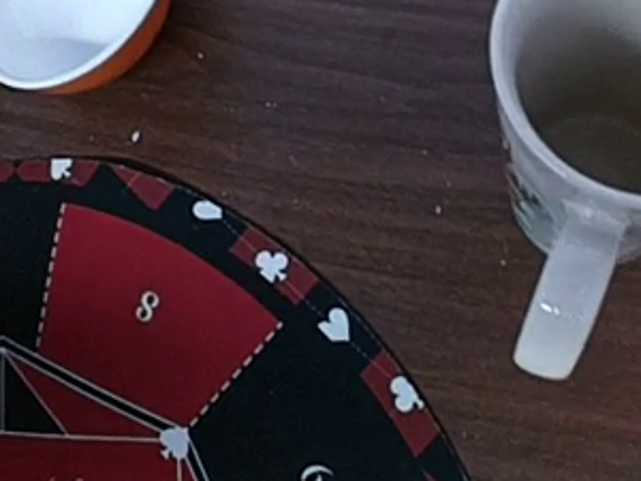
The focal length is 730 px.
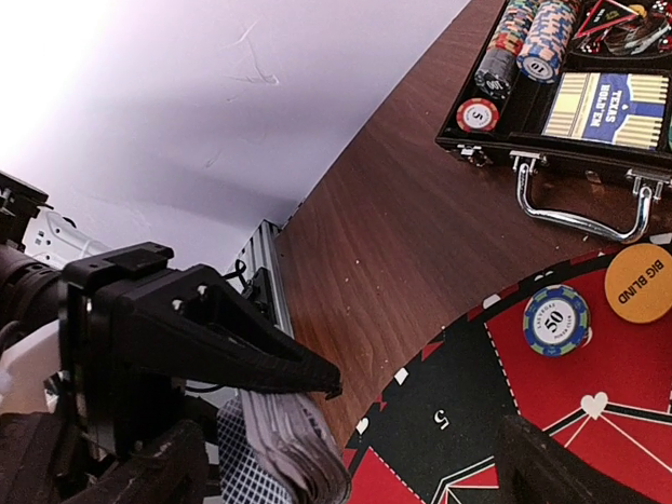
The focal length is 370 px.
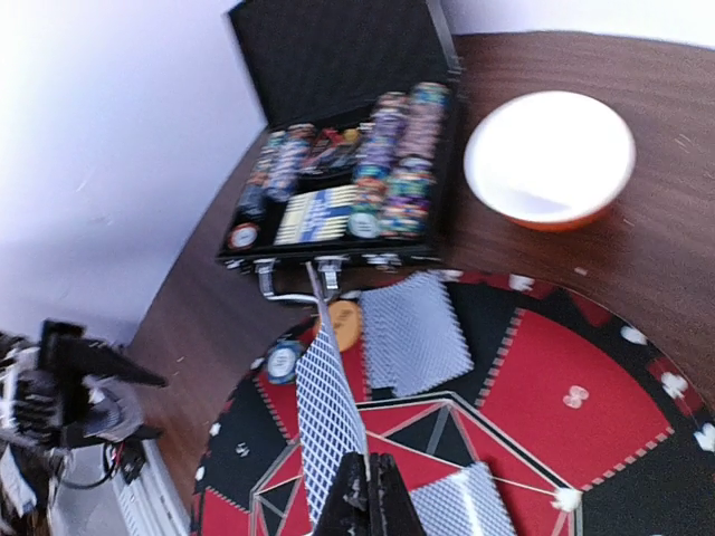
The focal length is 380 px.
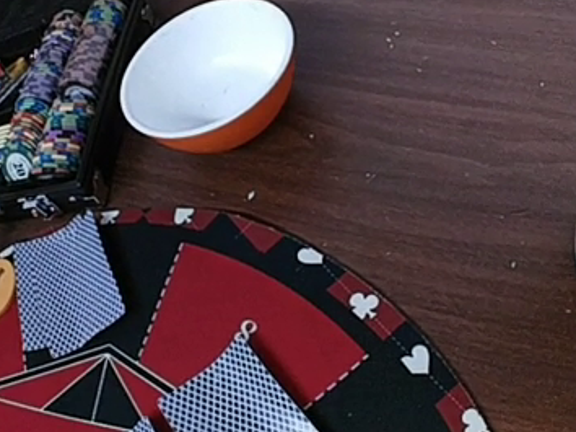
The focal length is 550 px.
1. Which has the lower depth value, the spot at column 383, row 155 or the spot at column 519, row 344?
The spot at column 519, row 344.
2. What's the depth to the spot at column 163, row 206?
Approx. 0.356 m.
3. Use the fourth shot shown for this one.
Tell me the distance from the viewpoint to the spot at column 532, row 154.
Approx. 0.291 m.
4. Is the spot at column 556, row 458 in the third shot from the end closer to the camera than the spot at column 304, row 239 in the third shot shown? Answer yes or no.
Yes.
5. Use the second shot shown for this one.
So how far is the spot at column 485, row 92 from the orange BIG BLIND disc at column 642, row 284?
Approx. 0.229 m.
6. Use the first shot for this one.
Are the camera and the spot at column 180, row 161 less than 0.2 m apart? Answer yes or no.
No.
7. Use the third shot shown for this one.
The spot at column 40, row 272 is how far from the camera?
Approx. 0.511 m.
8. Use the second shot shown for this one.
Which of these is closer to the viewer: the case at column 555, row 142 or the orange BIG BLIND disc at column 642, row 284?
The orange BIG BLIND disc.
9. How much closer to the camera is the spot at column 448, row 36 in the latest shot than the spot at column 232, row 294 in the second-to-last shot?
0.108 m.
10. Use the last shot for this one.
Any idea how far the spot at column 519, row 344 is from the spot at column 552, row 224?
Approx. 0.068 m.
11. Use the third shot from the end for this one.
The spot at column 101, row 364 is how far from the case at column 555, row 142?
Approx. 0.272 m.
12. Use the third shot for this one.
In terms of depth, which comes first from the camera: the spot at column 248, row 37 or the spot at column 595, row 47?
The spot at column 595, row 47.
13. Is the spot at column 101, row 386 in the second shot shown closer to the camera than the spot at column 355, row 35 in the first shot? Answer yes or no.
Yes.
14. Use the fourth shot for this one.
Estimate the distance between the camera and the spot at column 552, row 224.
Approx. 0.269 m.
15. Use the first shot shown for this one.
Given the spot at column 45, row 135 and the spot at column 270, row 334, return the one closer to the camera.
The spot at column 270, row 334.
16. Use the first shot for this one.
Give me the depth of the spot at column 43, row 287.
Approx. 0.357 m.
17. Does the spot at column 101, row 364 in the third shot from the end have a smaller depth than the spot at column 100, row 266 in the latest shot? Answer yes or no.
Yes.
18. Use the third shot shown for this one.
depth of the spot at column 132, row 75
Approx. 0.518 m.
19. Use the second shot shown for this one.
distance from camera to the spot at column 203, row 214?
Approx. 0.615 m.
